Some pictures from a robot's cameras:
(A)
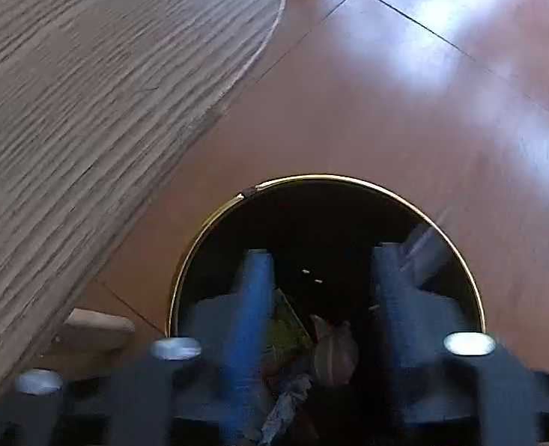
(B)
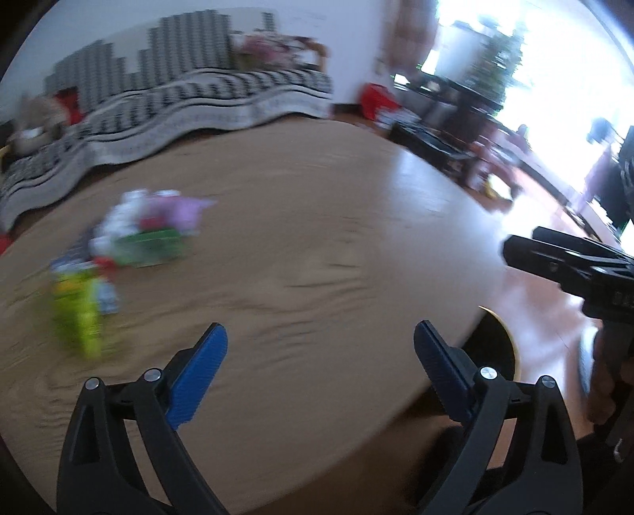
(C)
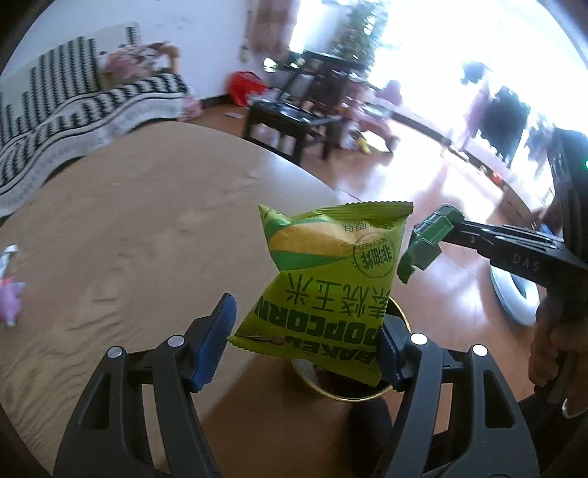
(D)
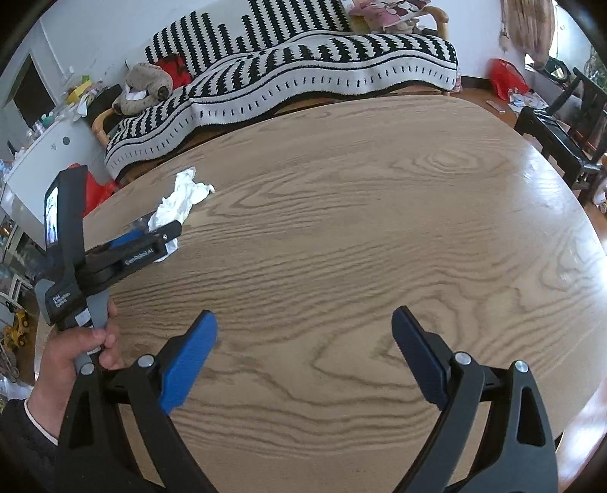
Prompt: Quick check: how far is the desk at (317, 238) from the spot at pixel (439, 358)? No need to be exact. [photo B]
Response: 206 millimetres

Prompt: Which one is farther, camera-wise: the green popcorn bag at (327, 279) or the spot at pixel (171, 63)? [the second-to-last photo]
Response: the spot at pixel (171, 63)

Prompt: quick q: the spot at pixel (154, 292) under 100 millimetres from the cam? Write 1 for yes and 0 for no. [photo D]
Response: 0

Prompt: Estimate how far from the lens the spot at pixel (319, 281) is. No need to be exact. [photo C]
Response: 87 millimetres

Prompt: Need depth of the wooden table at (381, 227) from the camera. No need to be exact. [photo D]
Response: 199 millimetres

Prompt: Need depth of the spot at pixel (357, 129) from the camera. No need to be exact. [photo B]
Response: 521 millimetres

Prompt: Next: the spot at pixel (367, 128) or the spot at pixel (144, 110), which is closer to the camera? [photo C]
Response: the spot at pixel (144, 110)

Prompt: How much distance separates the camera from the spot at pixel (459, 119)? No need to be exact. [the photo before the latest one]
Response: 1677 millimetres

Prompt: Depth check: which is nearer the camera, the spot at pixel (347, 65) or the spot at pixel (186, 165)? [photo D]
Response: the spot at pixel (186, 165)

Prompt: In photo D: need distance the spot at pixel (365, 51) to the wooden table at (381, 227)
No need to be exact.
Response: 778 millimetres

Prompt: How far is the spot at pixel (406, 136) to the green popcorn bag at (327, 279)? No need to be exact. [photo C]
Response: 2657 millimetres

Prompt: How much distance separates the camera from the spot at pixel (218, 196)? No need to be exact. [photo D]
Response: 282 millimetres

